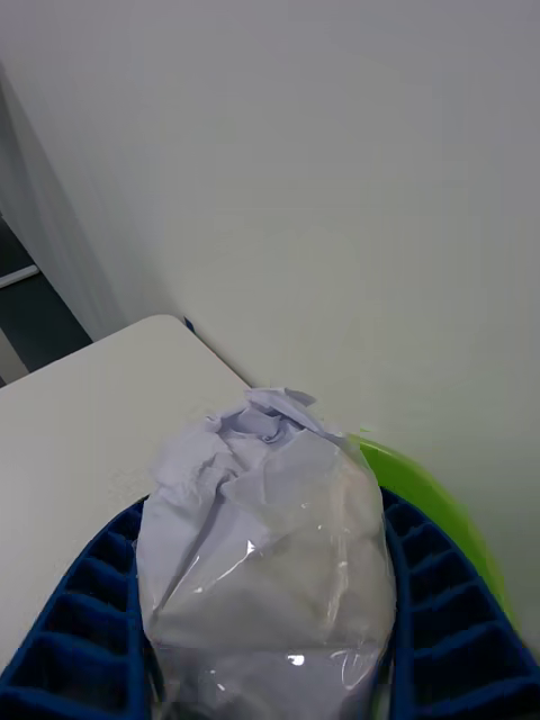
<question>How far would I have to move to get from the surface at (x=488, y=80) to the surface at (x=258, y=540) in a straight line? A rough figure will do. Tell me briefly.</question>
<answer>Going straight from the surface at (x=488, y=80) to the surface at (x=258, y=540) covers 22 cm.</answer>
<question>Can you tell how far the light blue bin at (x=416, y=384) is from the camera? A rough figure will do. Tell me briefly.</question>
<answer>No light blue bin in view, so I can't say.</answer>
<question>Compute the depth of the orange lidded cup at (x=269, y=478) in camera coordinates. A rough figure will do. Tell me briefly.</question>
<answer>I can't answer that: there isn't an orange lidded cup in the photo.</answer>
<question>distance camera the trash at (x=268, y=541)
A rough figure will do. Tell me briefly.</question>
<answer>The estimated depth of the trash at (x=268, y=541) from the camera is 8 cm.</answer>
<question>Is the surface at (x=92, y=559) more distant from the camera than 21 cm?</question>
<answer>No</answer>
